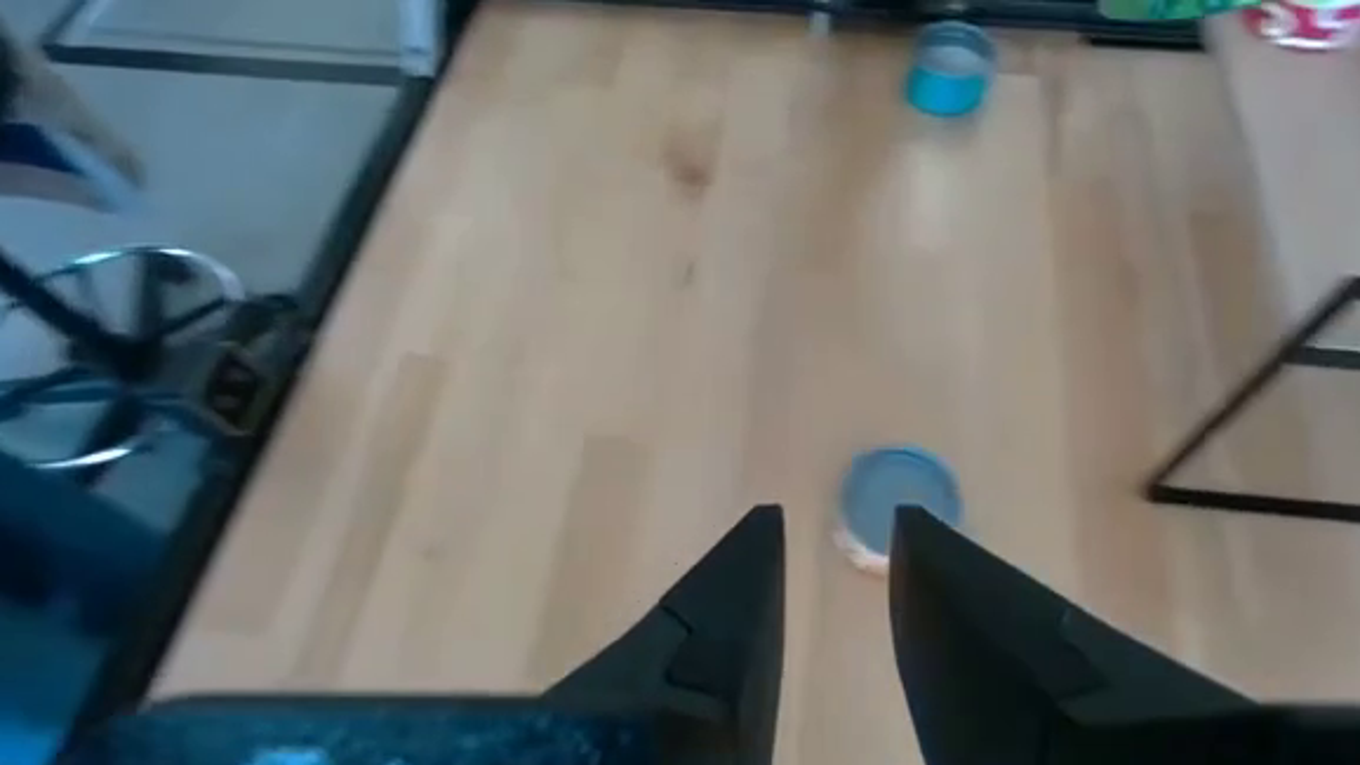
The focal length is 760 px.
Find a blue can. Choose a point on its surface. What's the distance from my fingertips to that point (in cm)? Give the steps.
Where the fingertips would meet: pixel (818, 547), depth: about 10.9 cm
Blue can: pixel (954, 67), depth: about 56.2 cm
Ahead = object depth - fingertip depth = 56.2 - 10.9 = 45.3 cm
Right of the fingertips: about 14.6 cm
Down from the fingertips: about -28.2 cm
Total distance = sqrt(ahead^2 + right^2 + down^2) = sqrt(45.3^2 + 14.6^2 + (-28.2)^2) = 55.3 cm
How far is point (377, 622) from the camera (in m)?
0.40
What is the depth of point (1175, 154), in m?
0.55
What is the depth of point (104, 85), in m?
1.85
